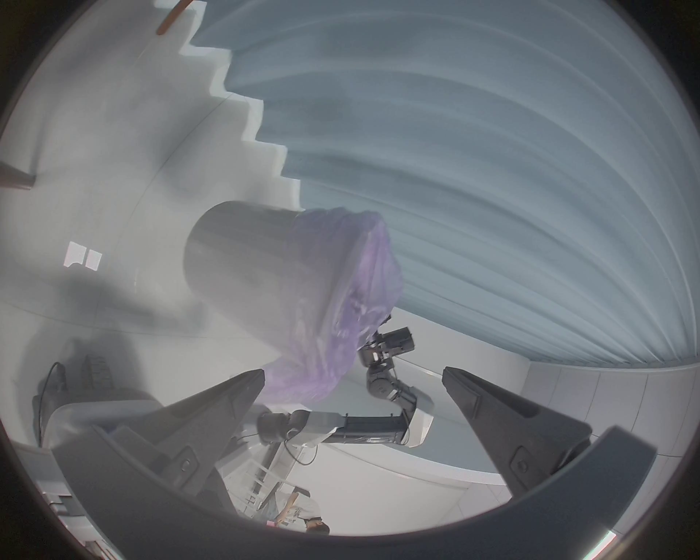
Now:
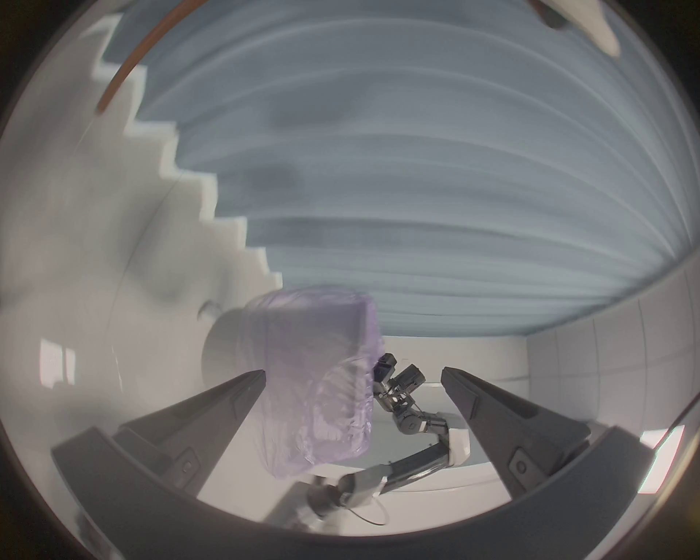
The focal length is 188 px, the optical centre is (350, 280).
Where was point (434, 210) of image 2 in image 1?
[475, 175]
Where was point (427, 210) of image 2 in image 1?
[468, 173]
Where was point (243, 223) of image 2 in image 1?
[282, 152]
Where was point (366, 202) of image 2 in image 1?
[406, 148]
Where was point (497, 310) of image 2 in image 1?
[514, 320]
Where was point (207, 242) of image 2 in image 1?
[244, 161]
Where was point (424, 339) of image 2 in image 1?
[433, 325]
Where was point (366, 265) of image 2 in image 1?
[395, 222]
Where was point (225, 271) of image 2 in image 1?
[256, 193]
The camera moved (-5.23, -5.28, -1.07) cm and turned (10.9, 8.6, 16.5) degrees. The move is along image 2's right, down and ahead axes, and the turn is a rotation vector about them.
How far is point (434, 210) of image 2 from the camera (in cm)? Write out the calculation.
Same point in image 1: (475, 175)
Lens distortion: too large to triangulate
Depth ≈ 42.5 cm
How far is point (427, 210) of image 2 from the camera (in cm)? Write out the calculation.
Same point in image 1: (468, 173)
Lens distortion: too large to triangulate
Depth ≈ 42.7 cm
